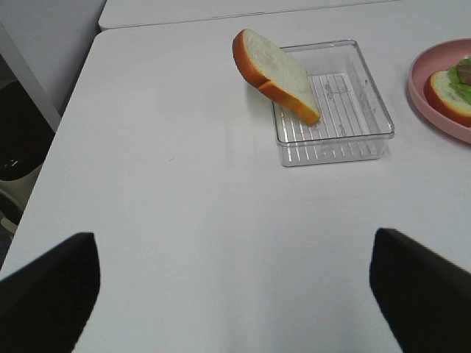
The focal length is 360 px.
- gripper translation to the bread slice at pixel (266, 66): Right by 1.7 inches, then up by 0.9 inches, then forward by 13.9 inches
